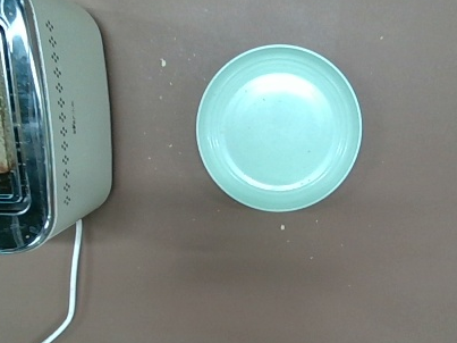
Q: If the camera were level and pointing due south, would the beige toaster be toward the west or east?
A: East
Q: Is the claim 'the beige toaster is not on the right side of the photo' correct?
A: Yes
